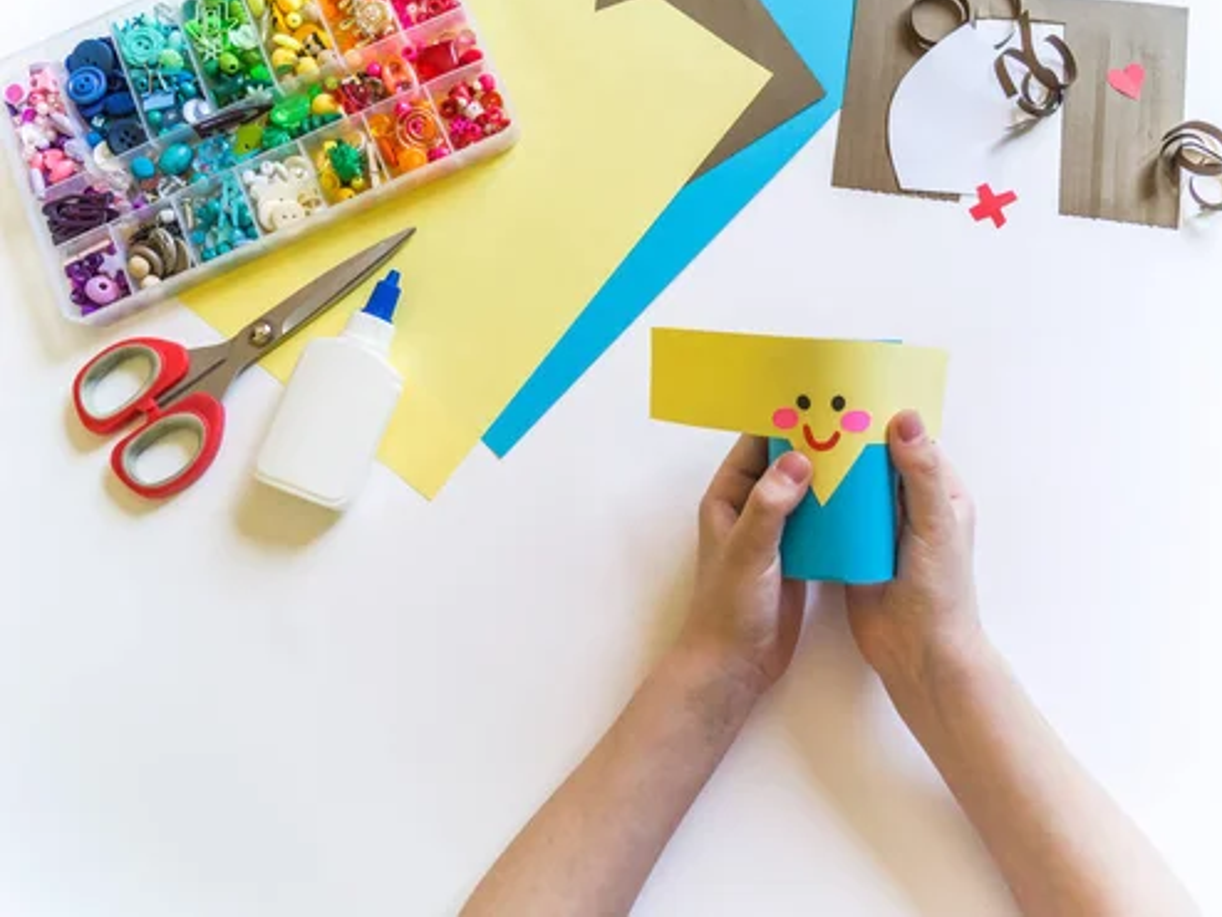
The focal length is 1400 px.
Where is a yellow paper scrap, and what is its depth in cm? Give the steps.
Pixel: (796, 390)
Opposite edges: (653, 377), (940, 405)
Span in the image = √((940 - 653)² + (405 - 377)²) = 288 px
True span ≈ 11.7 cm
Distance = focal length · true span / span in the image = 1400 · 11.7 / 288 = 56.9 cm
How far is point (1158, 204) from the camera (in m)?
0.69
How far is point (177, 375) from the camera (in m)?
0.66
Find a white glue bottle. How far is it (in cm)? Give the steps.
Pixel: (335, 407)
Opposite edges: (298, 494), (395, 271)
Span in the image = √((395 - 298)² + (494 - 271)²) = 243 px
True span ≈ 11.4 cm
Distance = focal length · true span / span in the image = 1400 · 11.4 / 243 = 65.7 cm
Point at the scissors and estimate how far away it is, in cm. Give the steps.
Pixel: (202, 377)
Opposite edges: (95, 432), (412, 231)
Span in the image = √((412 - 95)² + (432 - 231)²) = 375 px
True span ≈ 17.9 cm
Distance = focal length · true span / span in the image = 1400 · 17.9 / 375 = 66.8 cm
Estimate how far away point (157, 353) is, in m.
0.66
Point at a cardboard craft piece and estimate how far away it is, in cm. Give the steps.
Pixel: (1084, 115)
Opposite edges: (848, 63), (1183, 117)
Span in the image = √((1183 - 848)² + (117 - 63)²) = 339 px
True span ≈ 17.0 cm
Distance = focal length · true span / span in the image = 1400 · 17.0 / 339 = 70.2 cm
